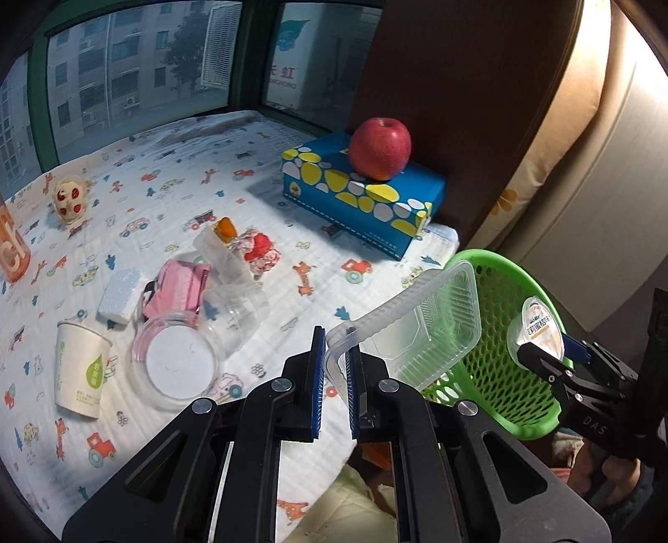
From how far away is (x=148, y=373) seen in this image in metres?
0.191

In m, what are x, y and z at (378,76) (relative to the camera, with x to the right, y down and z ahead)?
(0.074, -0.337, 0.351)

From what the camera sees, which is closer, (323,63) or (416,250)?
(416,250)

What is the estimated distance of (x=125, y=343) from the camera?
0.661 feet

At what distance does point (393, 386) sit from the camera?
78 mm

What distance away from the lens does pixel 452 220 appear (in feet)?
1.404

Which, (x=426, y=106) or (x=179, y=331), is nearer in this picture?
(x=179, y=331)

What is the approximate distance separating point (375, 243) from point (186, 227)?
0.277 metres

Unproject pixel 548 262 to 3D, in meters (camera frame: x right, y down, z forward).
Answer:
(0.577, -0.019, 0.524)

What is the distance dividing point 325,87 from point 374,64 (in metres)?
0.655

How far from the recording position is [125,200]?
333 mm

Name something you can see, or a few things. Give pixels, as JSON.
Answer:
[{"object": "tray", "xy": [418, 330]}]

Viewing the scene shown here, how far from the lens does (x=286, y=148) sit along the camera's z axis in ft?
1.755

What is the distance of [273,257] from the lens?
0.931 ft

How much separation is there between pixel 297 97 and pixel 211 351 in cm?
97.6

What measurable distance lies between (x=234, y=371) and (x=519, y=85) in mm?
520

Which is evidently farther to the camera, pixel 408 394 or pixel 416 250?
pixel 416 250

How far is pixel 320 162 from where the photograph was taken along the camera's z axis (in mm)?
339
